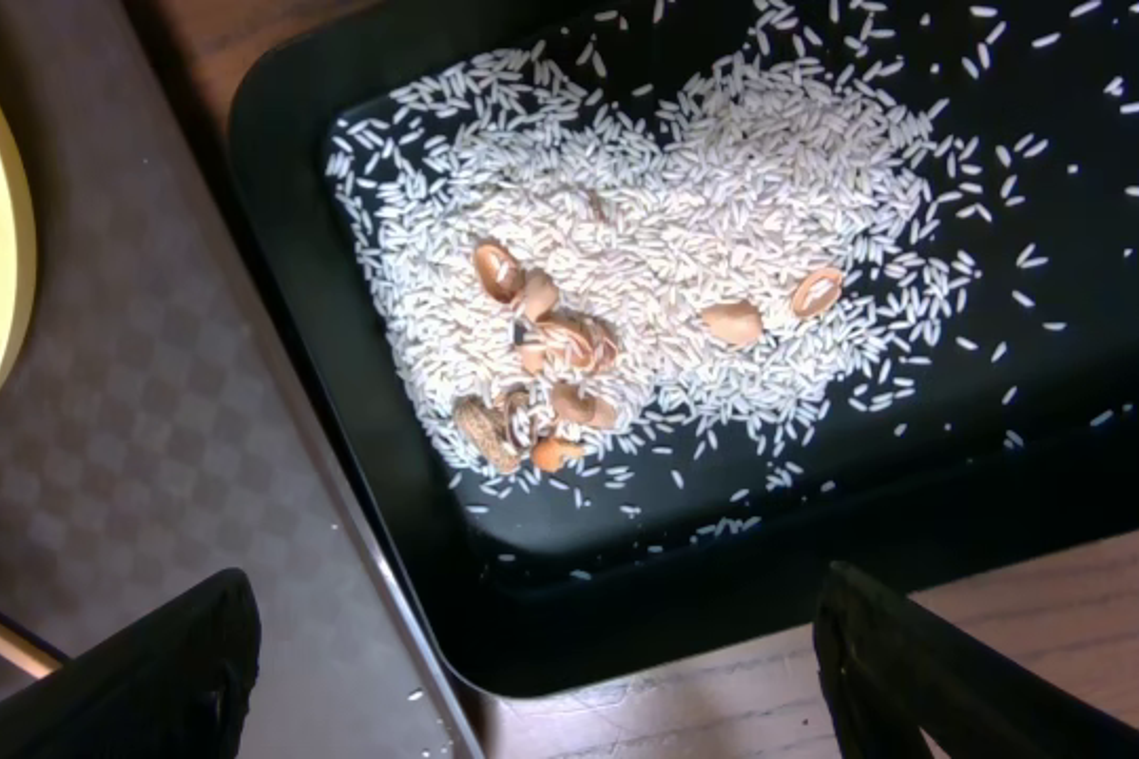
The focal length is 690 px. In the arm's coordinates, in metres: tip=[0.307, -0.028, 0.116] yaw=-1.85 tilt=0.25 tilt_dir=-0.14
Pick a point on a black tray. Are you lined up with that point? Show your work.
Black tray: at (948, 504)
Spot straight below the gripper: (539, 417)
Error right in the image ~ 0.127 m
Error up in the image ~ -0.026 m
Image right, in the arm's axes = (cos(yaw), sin(yaw)) = (cos(-1.85), sin(-1.85)) = (-0.276, -0.961)
Image up, in the arm's axes = (-sin(yaw), cos(yaw)) = (0.961, -0.276)
Move = error right * image right + error up * image up = 0.127 * (-0.276, -0.961) + (-0.026) * (0.961, -0.276) = (-0.060, -0.115) m
Target = tip + move = (0.307, -0.028) + (-0.060, -0.115) = (0.247, -0.143) m
Length of the move = sqrt((-0.060)**2 + (-0.115)**2) = 0.130 m
Lined up (within 0.02 m)? 0.130 >= 0.02, so no
